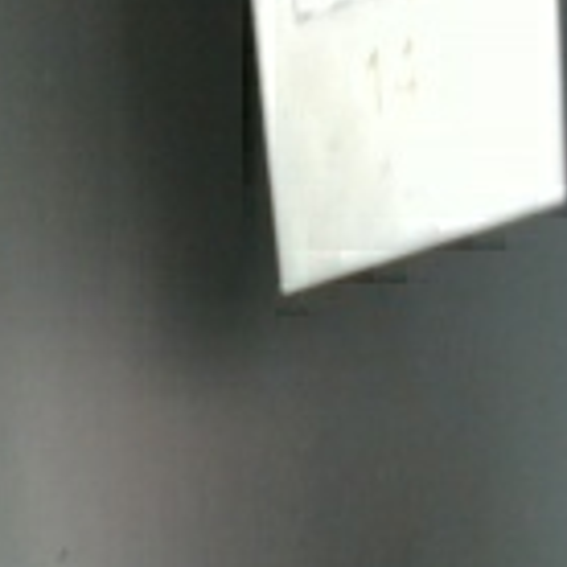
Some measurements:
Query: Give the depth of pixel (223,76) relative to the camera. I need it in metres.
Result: The depth is 0.112 metres.
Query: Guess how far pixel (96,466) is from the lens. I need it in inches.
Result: Roughly 4.7 inches from the viewpoint.
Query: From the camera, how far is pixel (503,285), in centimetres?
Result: Estimated at 11.5 centimetres.
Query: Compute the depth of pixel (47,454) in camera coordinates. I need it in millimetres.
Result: That's 119 millimetres.
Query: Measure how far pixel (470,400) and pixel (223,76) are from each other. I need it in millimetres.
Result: roughly 55 millimetres
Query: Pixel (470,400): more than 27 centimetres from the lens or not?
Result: no
